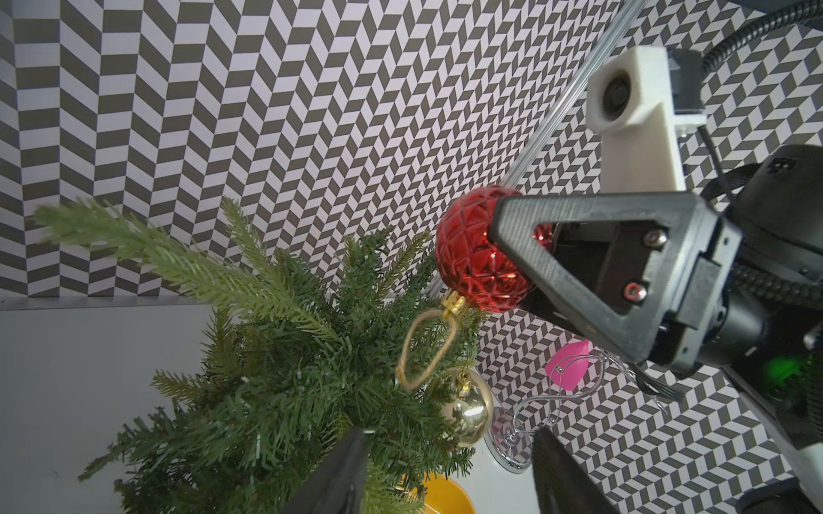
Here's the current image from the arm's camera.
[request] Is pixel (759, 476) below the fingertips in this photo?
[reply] Yes.
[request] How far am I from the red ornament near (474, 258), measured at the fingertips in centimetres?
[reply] 6.4 centimetres.
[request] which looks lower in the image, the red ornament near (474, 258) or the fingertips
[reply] The fingertips.
